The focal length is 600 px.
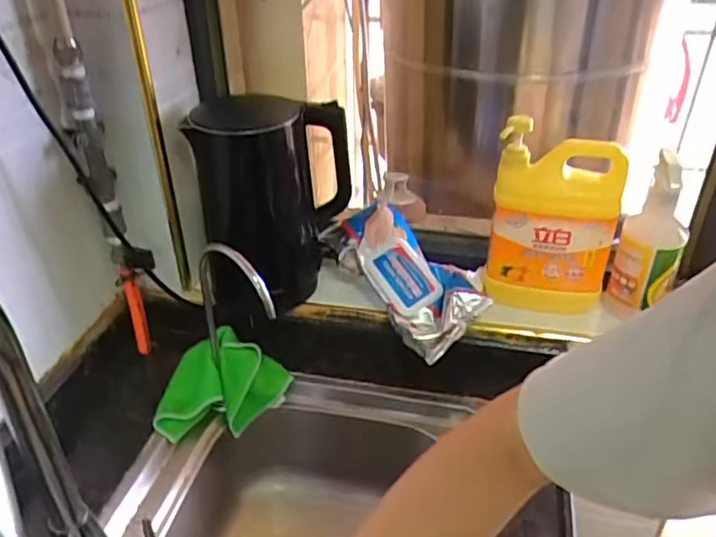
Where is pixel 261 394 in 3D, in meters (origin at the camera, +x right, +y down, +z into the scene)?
(-0.125, 0.163, 0.773)

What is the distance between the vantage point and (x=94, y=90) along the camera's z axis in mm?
718

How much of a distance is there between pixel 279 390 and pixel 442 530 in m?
0.453

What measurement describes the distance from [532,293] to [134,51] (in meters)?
0.583

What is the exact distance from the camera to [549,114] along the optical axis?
1040 mm

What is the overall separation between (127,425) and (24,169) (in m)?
0.320

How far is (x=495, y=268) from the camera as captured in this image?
794mm

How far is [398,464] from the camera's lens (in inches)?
31.36

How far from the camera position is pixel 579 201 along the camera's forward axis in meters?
0.736

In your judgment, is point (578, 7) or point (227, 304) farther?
point (578, 7)

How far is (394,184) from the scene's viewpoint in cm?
103.8

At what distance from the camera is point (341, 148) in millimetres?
770

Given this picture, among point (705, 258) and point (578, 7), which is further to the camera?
point (578, 7)

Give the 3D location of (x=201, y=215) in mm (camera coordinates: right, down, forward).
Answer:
(-214, -73, 818)

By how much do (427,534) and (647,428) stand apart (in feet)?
0.476

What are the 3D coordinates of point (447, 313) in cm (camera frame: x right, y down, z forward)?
(11.0, 5.6, 74.3)

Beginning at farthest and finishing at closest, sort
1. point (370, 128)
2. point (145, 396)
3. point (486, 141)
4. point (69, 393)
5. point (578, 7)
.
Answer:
1. point (370, 128)
2. point (486, 141)
3. point (578, 7)
4. point (145, 396)
5. point (69, 393)

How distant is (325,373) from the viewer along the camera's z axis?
0.836 m

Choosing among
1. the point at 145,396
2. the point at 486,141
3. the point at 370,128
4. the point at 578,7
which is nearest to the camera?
the point at 145,396

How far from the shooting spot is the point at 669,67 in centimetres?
111.8

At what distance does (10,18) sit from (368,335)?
55.6 centimetres

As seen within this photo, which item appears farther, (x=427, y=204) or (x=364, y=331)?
(x=427, y=204)

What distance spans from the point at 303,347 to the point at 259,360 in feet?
0.257
